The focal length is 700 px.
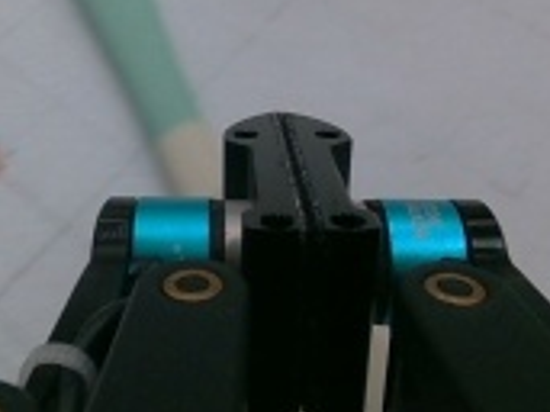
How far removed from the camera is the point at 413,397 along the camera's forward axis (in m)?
0.07

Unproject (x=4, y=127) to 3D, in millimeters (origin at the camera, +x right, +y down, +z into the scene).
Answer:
(-57, -16, 141)

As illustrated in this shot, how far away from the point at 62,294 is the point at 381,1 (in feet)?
0.31

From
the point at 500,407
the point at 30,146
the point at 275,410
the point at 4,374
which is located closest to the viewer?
the point at 500,407

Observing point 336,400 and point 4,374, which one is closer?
point 336,400

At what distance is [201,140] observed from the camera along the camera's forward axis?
13.9cm

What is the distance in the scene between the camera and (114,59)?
0.15m

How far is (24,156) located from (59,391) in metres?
0.09

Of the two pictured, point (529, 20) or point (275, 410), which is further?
point (529, 20)

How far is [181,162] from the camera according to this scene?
0.435 feet

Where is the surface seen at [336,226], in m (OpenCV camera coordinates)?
(0.006, 0.002, 0.078)

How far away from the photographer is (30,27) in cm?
15.4

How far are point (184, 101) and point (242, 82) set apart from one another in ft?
0.04

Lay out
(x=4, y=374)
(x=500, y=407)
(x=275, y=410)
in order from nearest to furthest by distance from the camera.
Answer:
(x=500, y=407) → (x=275, y=410) → (x=4, y=374)

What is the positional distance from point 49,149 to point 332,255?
0.08 metres

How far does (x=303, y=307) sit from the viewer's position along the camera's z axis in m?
0.08

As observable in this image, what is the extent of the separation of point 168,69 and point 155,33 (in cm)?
1.0

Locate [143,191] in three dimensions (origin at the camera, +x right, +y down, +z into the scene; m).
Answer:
(-0.025, -0.003, 0.131)

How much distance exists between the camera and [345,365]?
80mm

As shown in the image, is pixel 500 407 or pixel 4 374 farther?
pixel 4 374

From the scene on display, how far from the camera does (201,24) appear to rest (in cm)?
15.4

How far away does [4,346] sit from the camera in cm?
12.1
